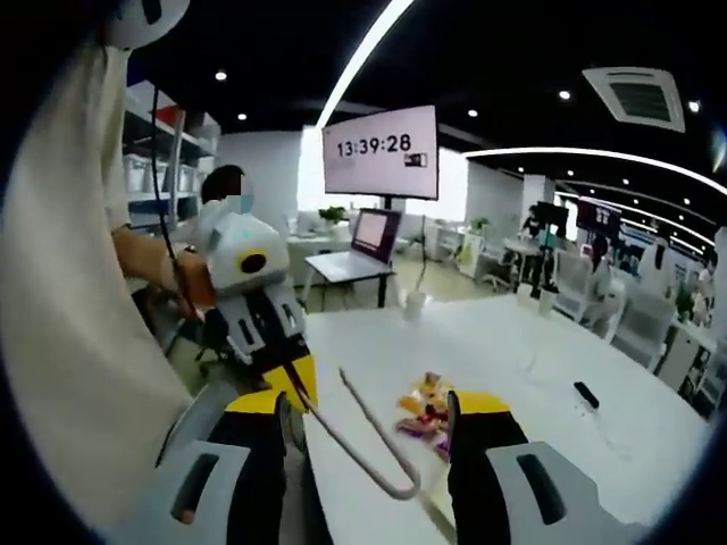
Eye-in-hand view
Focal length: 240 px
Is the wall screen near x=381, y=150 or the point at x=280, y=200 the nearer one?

wall screen near x=381, y=150

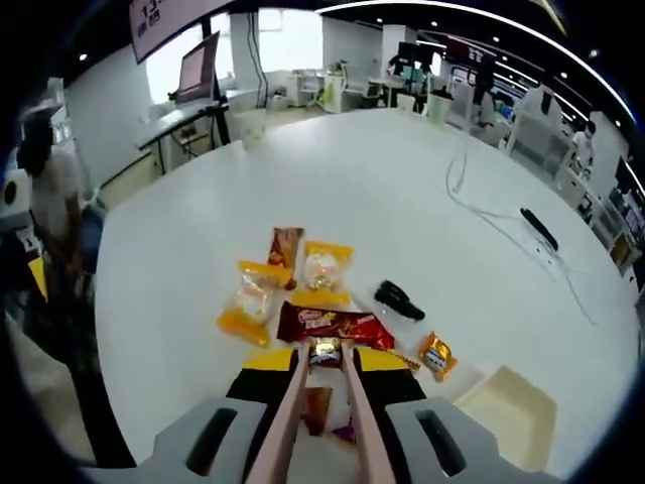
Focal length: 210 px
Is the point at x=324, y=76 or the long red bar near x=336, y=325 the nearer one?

long red bar near x=336, y=325

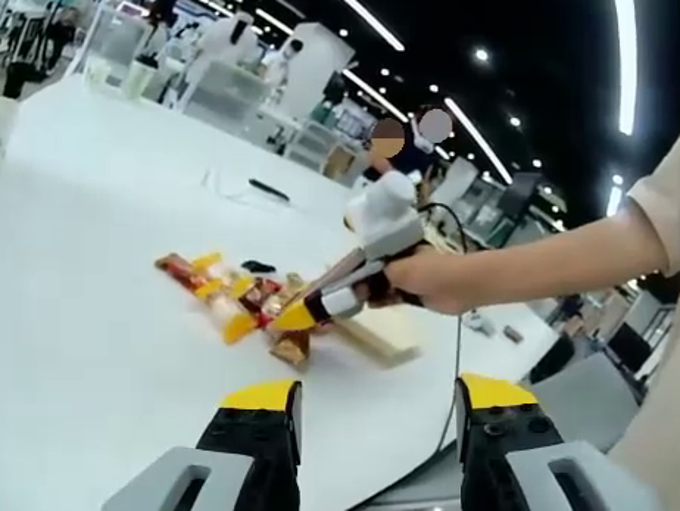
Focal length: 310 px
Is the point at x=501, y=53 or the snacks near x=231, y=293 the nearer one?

snacks near x=231, y=293

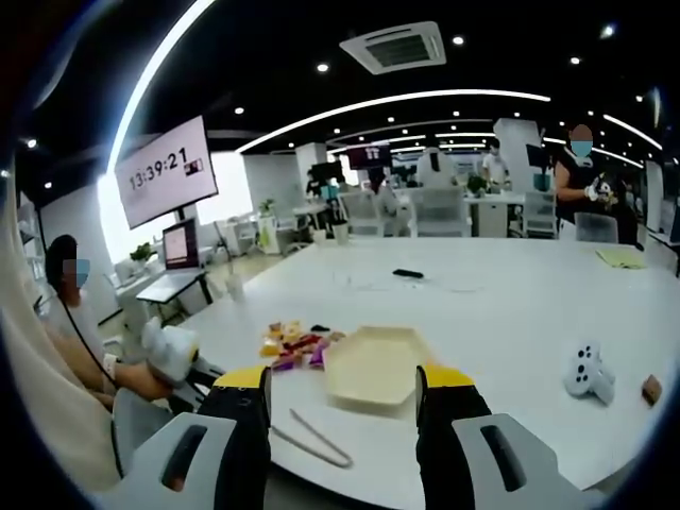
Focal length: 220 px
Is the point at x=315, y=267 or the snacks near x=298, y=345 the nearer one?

snacks near x=298, y=345

